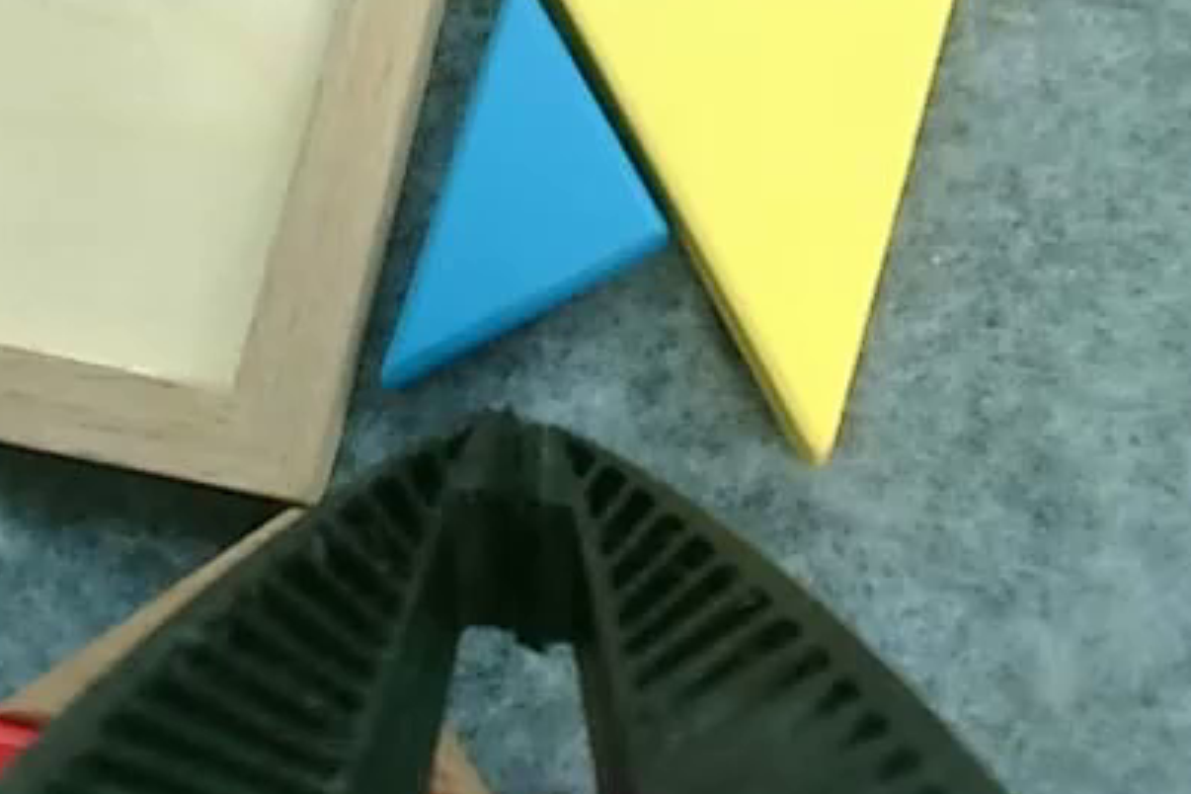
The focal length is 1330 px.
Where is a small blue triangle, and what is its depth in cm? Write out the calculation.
Position in the image: (549, 211)
Edge pixels: (445, 177), (659, 246)
Apparent size = sqrt((659 - 445)**2 + (246 - 177)**2) = 225 px
Physical size ~ 2.4 cm
Depth = focal length * physical size / apparent size = 1330 * 2.4 / 225 = 14.2 cm
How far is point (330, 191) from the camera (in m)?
0.141
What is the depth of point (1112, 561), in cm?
14.2
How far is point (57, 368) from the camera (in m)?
0.135
